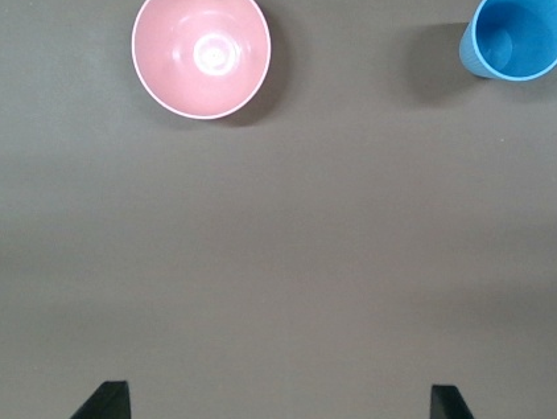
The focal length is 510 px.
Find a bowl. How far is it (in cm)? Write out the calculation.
Position in the image: (199, 41)
Opposite edges: (132, 46), (269, 46)
Span in pixels = 269 - 132 = 137 px
Actual span ~ 13.5 cm
Distance = focal length * actual span / span in pixels = 510 * 13.5 / 137 = 50.3 cm
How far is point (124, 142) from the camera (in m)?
0.560
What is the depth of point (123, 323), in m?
0.593
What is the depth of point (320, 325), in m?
0.584
